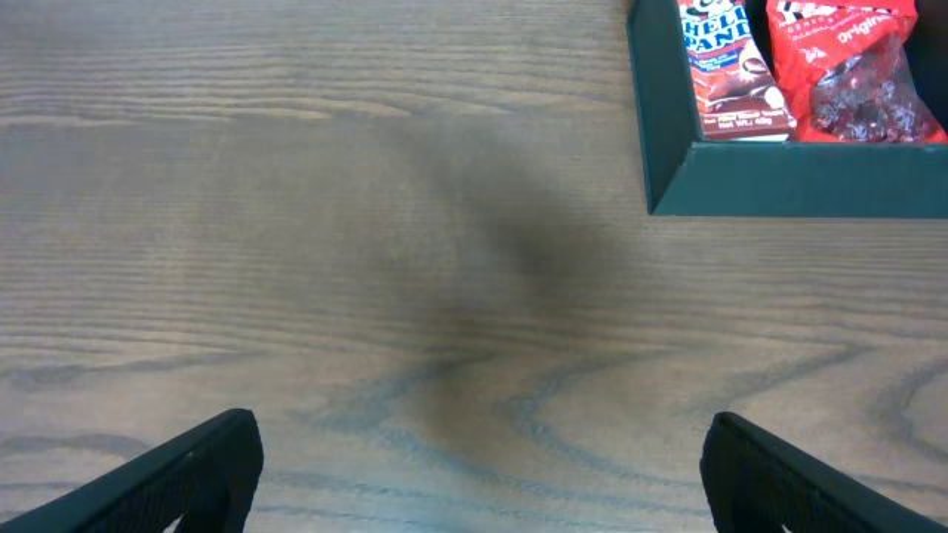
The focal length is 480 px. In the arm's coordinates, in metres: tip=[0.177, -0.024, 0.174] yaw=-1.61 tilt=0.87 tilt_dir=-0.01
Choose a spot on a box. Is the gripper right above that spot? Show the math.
Box: at (735, 178)
Where the gripper would land: (486, 463)
Offset right in the picture ~ 0.142 m
Offset up in the picture ~ 0.151 m
Picture right, in the arm's axes = (cos(yaw), sin(yaw)) = (cos(-1.61), sin(-1.61)) = (-0.039, -0.999)
Picture up, in the arm's axes = (-sin(yaw), cos(yaw)) = (0.999, -0.039)
Move = offset right * picture right + offset up * picture up = 0.142 * (-0.039, -0.999) + 0.151 * (0.999, -0.039) = (0.145, -0.148) m
Goal = tip + move = (0.177, -0.024) + (0.145, -0.148) = (0.322, -0.172) m
Distance to move = sqrt(0.145**2 + (-0.148)**2) = 0.207 m
Lined up (within 0.02 m)? 0.207 >= 0.02, so no
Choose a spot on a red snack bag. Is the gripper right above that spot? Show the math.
Red snack bag: at (840, 64)
Where the gripper would land: (486, 463)
Offset right in the picture ~ 0.232 m
Offset up in the picture ~ 0.243 m
Picture right, in the arm's axes = (cos(yaw), sin(yaw)) = (cos(-1.61), sin(-1.61)) = (-0.039, -0.999)
Picture up, in the arm's axes = (-sin(yaw), cos(yaw)) = (0.999, -0.039)
Move = offset right * picture right + offset up * picture up = 0.232 * (-0.039, -0.999) + 0.243 * (0.999, -0.039) = (0.234, -0.241) m
Goal = tip + move = (0.177, -0.024) + (0.234, -0.241) = (0.411, -0.265) m
Distance to move = sqrt(0.234**2 + (-0.241)**2) = 0.336 m
Lined up (within 0.02 m)? 0.336 >= 0.02, so no
